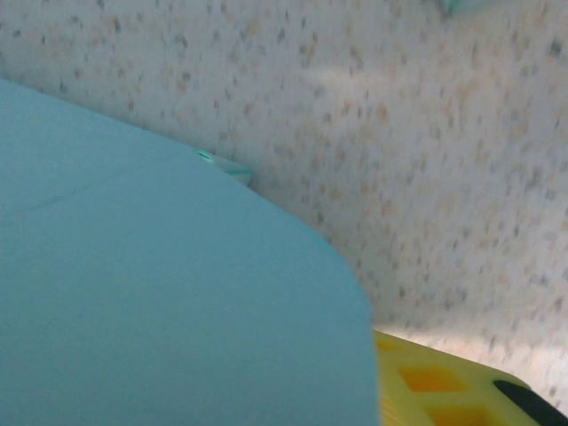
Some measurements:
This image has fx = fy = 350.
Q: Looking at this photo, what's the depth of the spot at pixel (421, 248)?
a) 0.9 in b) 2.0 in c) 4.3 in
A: c
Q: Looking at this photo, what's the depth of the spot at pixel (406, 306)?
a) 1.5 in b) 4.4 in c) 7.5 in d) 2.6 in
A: b
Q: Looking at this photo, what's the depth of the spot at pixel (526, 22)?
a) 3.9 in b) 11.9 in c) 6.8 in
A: a
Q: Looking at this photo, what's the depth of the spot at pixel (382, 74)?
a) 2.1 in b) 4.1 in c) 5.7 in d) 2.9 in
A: b
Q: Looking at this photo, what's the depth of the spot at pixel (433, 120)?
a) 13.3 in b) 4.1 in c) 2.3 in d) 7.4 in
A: b
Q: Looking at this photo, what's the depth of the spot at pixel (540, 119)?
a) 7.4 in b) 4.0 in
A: b
